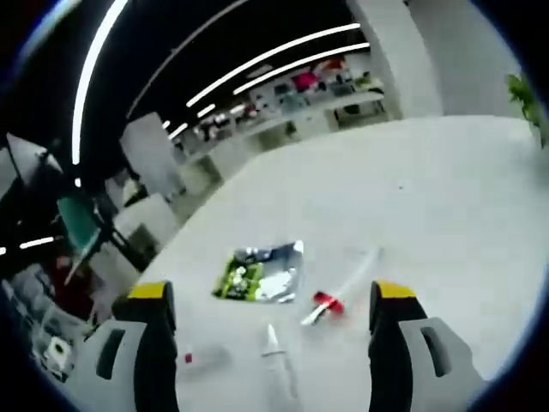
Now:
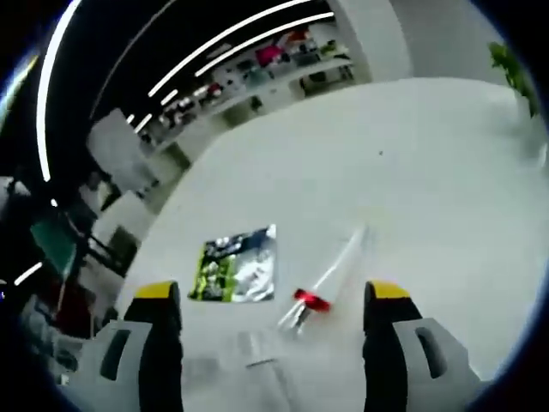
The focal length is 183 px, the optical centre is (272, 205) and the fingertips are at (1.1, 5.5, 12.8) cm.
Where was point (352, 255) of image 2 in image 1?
[369, 270]
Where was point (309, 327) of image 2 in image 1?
[324, 327]
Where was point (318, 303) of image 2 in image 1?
[334, 306]
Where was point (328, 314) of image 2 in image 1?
[343, 318]
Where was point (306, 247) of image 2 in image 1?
[329, 262]
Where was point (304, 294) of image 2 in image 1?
[322, 298]
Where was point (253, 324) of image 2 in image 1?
[272, 322]
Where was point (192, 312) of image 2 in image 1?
[214, 308]
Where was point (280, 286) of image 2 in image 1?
[303, 292]
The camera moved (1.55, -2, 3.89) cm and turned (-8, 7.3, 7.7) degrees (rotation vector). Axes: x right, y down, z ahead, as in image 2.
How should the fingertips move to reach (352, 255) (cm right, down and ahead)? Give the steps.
In image 1: (369, 270)
Lens distortion: too large to triangulate
Estimated depth ≈ 20.2 cm
Right of the camera ≈ 9.7 cm
Down from the camera ≈ 6.2 cm
From the fingertips = (right, down, depth) - fingertips = (9.7, 6.2, 20.2) - (1.1, 5.5, 12.8) = (8.6, 0.7, 7.4) cm
Between the fingers? no
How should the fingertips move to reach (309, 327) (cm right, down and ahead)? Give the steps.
In image 1: (324, 327)
Lens distortion: significant, but it mostly cancels in the depth
Corrected for the turn = (324, 327) rotated by (8, -7.3, -7.7) degrees = (309, 285)
Shift in y = 285 - 327 = -42 px
Pixels from centre = 285 - 205 = 80 px
Depth = (focal length · move down - pixels from centre · move ahead) / shift = (183 · (-2) - 80 · 3.89) / (-42) = (-366 - 311.2) / (-42) = -677.2 / (-42) = 16.1 cm
Right of the camera ≈ 3.9 cm
Down from the camera ≈ 13.2 cm
From the fingertips = (right, down, depth) - fingertips = (3.9, 13.2, 16.1) - (1.1, 5.5, 12.8) = (2.8, 7.7, 3.3) cm
Between the fingers? no
